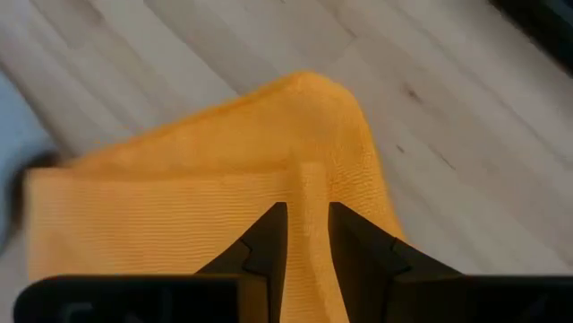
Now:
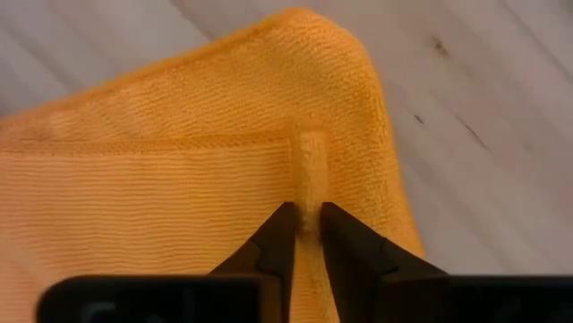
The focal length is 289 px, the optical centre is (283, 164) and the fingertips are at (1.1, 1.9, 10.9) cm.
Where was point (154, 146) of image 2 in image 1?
[194, 174]
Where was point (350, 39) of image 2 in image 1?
[343, 91]
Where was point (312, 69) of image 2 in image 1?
[316, 115]
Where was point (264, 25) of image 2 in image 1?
[279, 83]
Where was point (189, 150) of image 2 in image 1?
[221, 177]
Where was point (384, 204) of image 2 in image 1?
[376, 215]
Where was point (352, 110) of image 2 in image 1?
[347, 144]
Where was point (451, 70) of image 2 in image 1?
[423, 111]
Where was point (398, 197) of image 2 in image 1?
[387, 210]
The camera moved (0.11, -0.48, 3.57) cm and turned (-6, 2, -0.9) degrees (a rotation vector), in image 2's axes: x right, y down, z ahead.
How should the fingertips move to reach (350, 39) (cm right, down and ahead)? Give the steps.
Match in image 1: (343, 91)
Lens distortion: small, but the point shifts too little to triangulate reliably
Estimated depth ~ 10.8 cm
Right of the camera = (x - centre x) * depth / focal length = (350 - 283) * 10.8 / 289 = 2.5 cm
Down from the camera = (y - centre y) * depth / focal length = (39 - 164) * 10.8 / 289 = -4.7 cm
From the fingertips = (right, down, depth) - fingertips = (2.5, -4.7, 10.8) - (1.1, 1.9, 10.9) = (1.4, -6.6, -0.1) cm
Would closing now pinch that exact spot? no
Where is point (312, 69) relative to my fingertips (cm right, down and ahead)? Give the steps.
Match in image 1: (316, 115)
Lens distortion: small
Without the rotation = (316, 115) rotated by (6, -2, 0.9) degrees = (307, 84)
Parallax in y = 84 - 69 = 15 px
Pixels from centre = 84 - 164 = -80 px
Depth = (focal length * move down - pixels from centre * move ahead) / parallax = (289 * (-0.48) - (-80) * 3.57) / 15 = (-138.72 - (-285.6)) / 15 = 146.88 / 15 = 9.8 cm
Right of the camera = (x - centre x) * depth / focal length = (312 - 283) * 9.8 / 289 = 1.0 cm
Down from the camera = (y - centre y) * depth / focal length = (69 - 164) * 9.8 / 289 = -3.2 cm
From the fingertips = (right, down, depth) - fingertips = (1.0, -3.2, 9.8) - (1.1, 1.9, 10.9) = (-0.1, -5.1, -1.1) cm
Would closing now pinch that exact spot? no
